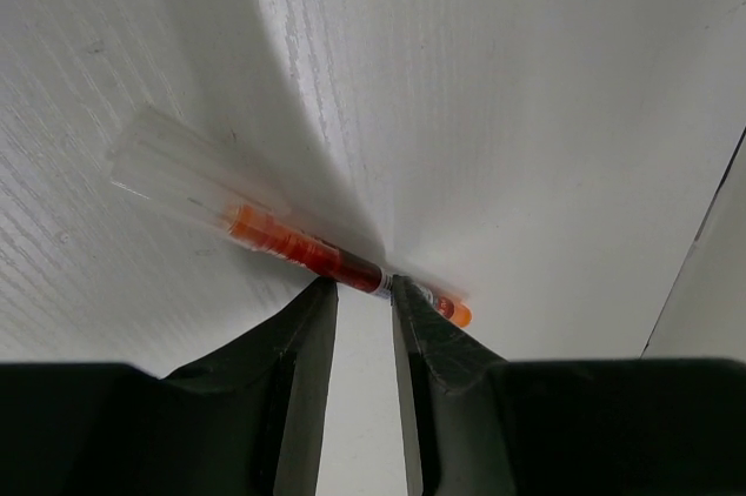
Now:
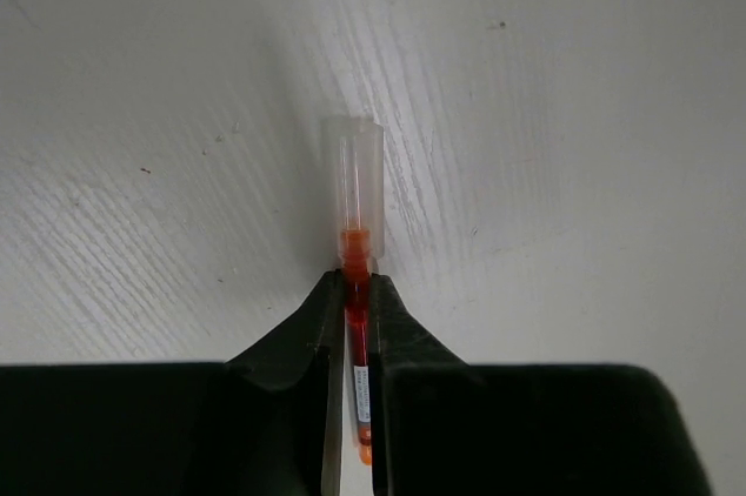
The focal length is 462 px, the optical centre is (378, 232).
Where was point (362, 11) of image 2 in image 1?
out of view
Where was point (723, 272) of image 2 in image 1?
[668, 23]
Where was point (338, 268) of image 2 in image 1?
moved
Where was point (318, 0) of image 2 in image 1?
out of view
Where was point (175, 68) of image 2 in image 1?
out of view
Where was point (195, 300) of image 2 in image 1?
out of view
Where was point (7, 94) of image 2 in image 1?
out of view
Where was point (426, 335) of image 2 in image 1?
on the gripper
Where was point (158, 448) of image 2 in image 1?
on the gripper
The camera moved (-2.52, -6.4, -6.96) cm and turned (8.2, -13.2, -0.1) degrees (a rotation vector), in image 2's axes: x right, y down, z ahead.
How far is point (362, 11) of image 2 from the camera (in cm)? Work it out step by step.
Same point in image 1: out of view, so can't triangulate
Depth ≈ 11.4 cm
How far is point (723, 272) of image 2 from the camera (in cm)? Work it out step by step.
Same point in image 1: (668, 23)
Lens distortion: small
Corrected for the turn = (668, 23) rotated by (-8.2, 13.2, 0.1) degrees = (820, 67)
Parallax in y = 67 − 272 = -205 px
Pixels from centre = 67 − 232 = -165 px
Depth = (focal length × move down − pixels from centre × move ahead) / parallax = (462 × (-6.4) − (-165) × (-6.96)) / (-205) = (-2956.8 − 1148.4) / (-205) = -4105.2 / (-205) = 20.0 cm
